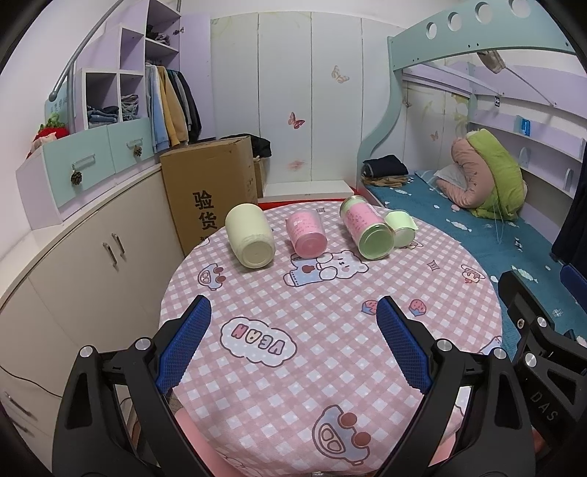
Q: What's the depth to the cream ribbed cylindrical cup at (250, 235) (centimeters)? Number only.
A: 33.5
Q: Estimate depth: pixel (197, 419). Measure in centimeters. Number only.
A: 15.2
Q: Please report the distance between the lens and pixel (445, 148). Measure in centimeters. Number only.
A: 159.8
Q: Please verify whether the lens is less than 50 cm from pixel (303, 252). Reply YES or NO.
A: YES.
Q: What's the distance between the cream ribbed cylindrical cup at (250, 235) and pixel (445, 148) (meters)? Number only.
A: 2.077
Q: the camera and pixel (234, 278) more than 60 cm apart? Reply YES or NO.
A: NO.
